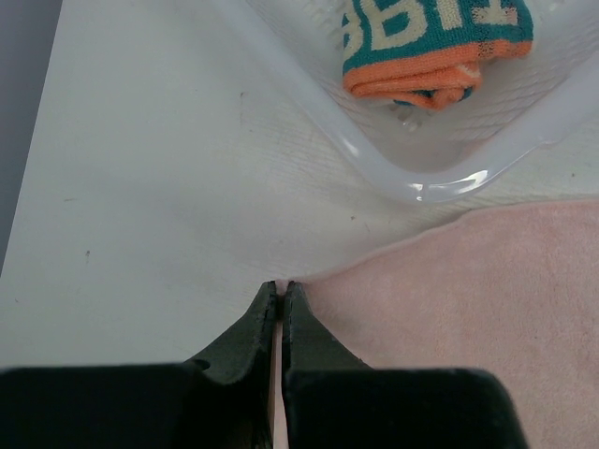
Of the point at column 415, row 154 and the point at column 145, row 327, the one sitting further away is the point at column 145, row 327.
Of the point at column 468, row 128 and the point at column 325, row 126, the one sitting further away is the point at column 468, row 128.
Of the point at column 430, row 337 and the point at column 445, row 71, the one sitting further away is the point at column 430, row 337.
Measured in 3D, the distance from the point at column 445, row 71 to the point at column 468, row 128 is 2.5in.
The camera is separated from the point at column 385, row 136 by 9.9in.
